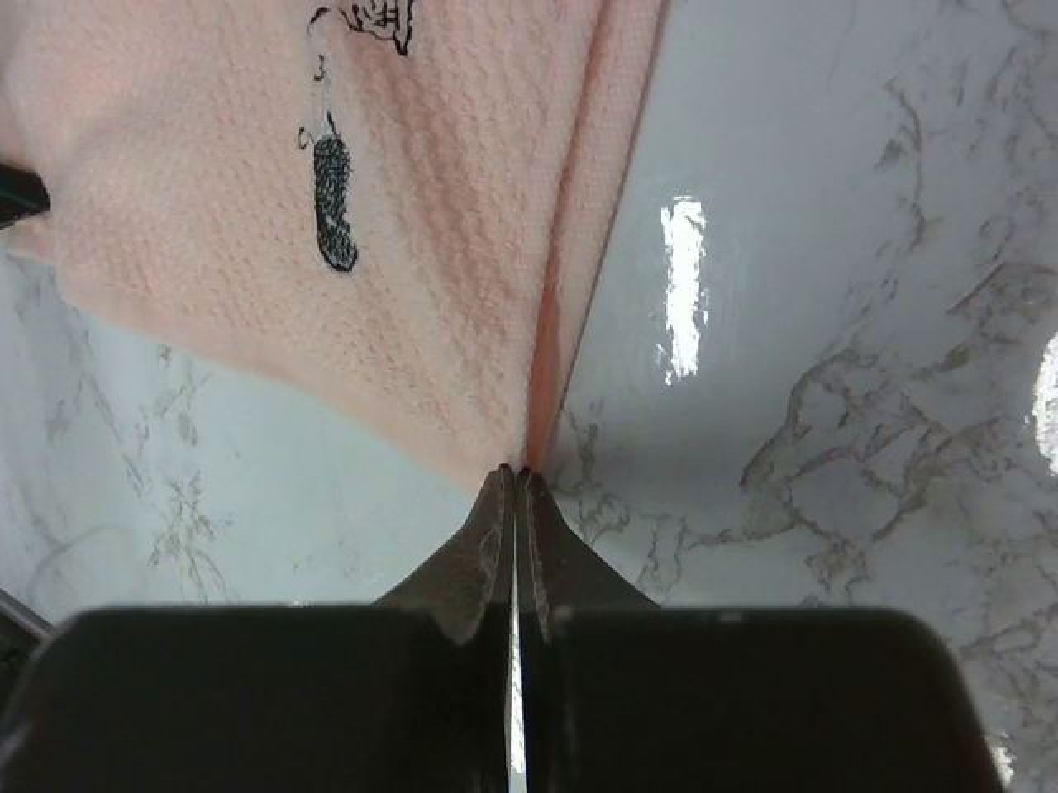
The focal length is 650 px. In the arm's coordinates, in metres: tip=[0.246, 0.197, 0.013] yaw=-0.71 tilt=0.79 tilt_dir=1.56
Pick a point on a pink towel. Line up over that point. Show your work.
Pink towel: pixel (347, 199)
Where the gripper would land: (531, 479)
Gap right in the picture ≈ -0.044 m
Gap up in the picture ≈ 0.064 m
Picture right, in the arm's axes = (cos(yaw), sin(yaw)) = (cos(-0.71), sin(-0.71)) = (0.758, -0.652)
Picture up, in the arm's axes = (-sin(yaw), cos(yaw)) = (0.652, 0.758)
Move = gap right × picture right + gap up × picture up = -0.044 × (0.758, -0.652) + 0.064 × (0.652, 0.758) = (0.008, 0.077) m
New position = tip + move = (0.246, 0.197) + (0.008, 0.077) = (0.254, 0.274) m
Distance to move = √(0.008² + 0.077²) = 0.077 m
Lined up before moving (within 0.02 m)? 0.077 ≥ 0.02, so no
